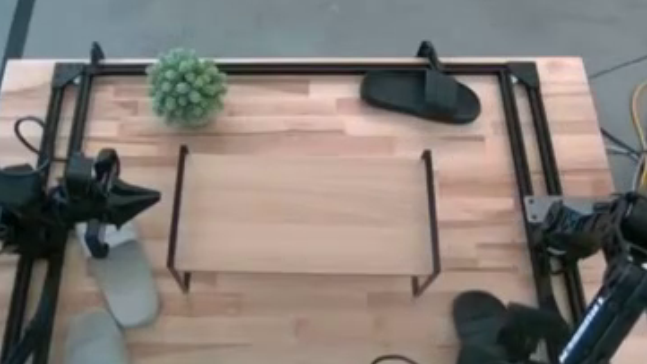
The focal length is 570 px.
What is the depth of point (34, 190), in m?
0.795
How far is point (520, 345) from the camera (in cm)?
82.0
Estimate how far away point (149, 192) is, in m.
0.879
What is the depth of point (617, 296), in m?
0.616
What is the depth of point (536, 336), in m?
0.811
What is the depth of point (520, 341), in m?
0.820
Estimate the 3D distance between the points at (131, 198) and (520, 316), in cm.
59.5
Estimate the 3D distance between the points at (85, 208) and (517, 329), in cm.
65.3
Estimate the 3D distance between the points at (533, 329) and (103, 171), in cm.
68.7
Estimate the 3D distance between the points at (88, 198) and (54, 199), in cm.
5.2
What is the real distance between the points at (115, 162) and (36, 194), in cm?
16.1
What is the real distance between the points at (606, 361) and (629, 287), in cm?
8.7
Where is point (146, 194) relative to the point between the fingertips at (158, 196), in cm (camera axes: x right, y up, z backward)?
-1.9, 0.3, 0.3
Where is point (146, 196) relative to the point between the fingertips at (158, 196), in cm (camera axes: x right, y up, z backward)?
-1.7, 0.1, 1.0
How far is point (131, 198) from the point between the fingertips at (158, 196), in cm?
4.1
